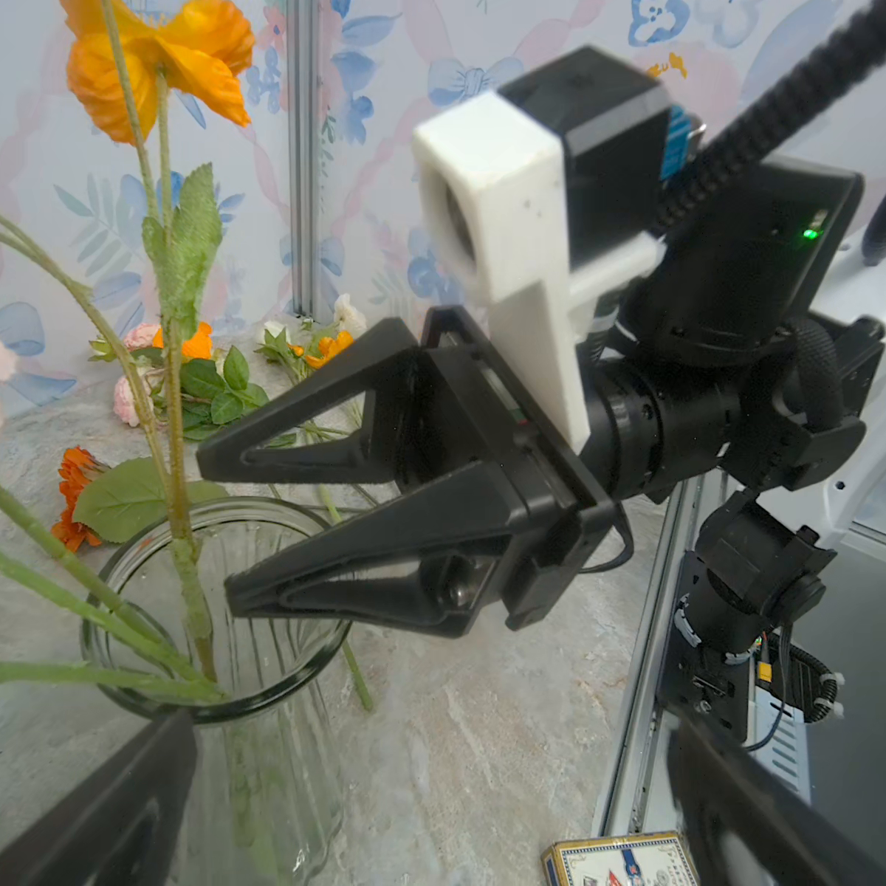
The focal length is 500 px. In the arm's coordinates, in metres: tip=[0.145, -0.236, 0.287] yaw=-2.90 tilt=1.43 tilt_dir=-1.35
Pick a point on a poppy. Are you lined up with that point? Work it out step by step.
Poppy: pixel (162, 60)
Where the gripper would land, going straight down: below the image
Error right in the image ≈ -0.120 m
Error up in the image ≈ 0.196 m
Image right, in the arm's axes = (cos(yaw), sin(yaw)) = (cos(-2.90), sin(-2.90)) = (-0.971, -0.239)
Image up, in the arm's axes = (-sin(yaw), cos(yaw)) = (0.239, -0.971)
Move = error right × image right + error up × image up = -0.120 × (-0.971, -0.239) + 0.196 × (0.239, -0.971) = (0.163, -0.162) m
New position = tip + move = (0.145, -0.236) + (0.163, -0.162) = (0.308, -0.398) m
Length of the move = √(0.163² + (-0.162)²) = 0.230 m
Lined up (within 0.02 m)? 0.230 ≥ 0.02, so no
